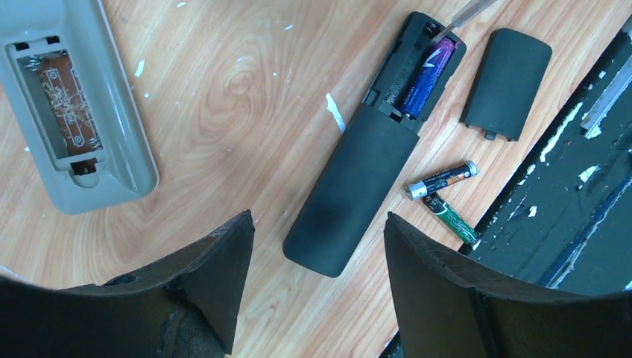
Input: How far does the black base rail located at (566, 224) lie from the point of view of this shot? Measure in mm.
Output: 212 millimeters
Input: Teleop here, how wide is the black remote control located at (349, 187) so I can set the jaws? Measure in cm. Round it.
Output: 4 centimeters
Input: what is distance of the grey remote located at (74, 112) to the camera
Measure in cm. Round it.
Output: 15 centimeters
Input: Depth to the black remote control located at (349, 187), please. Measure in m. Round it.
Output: 0.18 meters
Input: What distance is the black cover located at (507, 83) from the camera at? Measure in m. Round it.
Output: 0.18 meters
